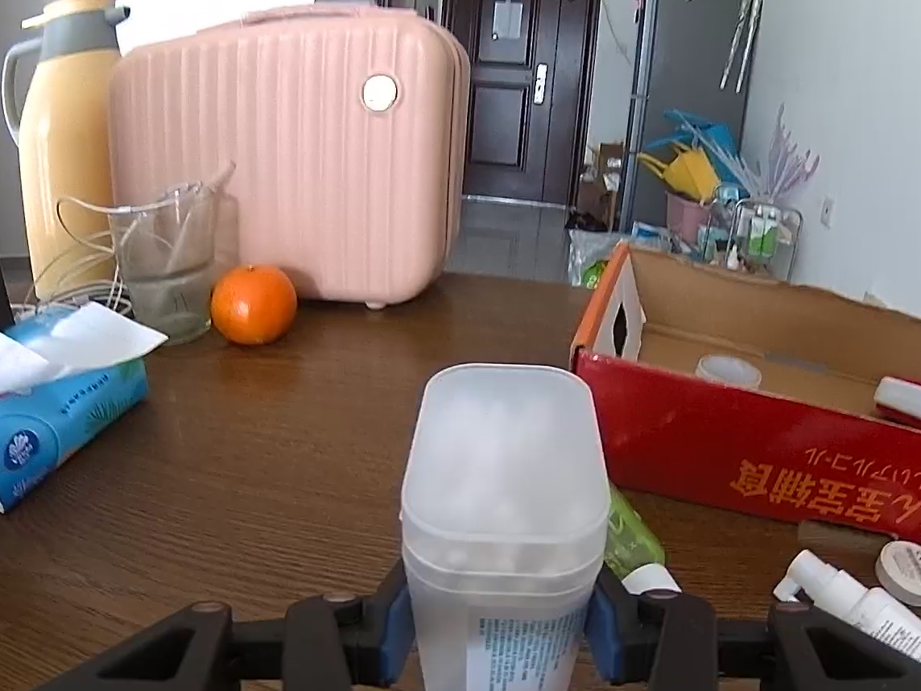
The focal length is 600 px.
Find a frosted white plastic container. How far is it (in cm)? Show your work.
Pixel: (502, 498)
Edge pixels: (401, 542), (604, 551)
Size in the image = √((604 - 401)² + (551 - 542)²) = 203 px
Physical size ≈ 3.8 cm
Distance from the camera = focal length × physical size / size in the image = 600 × 3.8 / 203 = 11.2 cm
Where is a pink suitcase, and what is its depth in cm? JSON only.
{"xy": [289, 159], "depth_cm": 40.0}
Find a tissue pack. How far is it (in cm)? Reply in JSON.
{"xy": [27, 409], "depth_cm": 24.0}
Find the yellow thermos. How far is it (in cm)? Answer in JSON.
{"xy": [68, 135], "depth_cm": 40.5}
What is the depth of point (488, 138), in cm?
427.3
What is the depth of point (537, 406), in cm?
13.6
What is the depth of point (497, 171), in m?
4.404
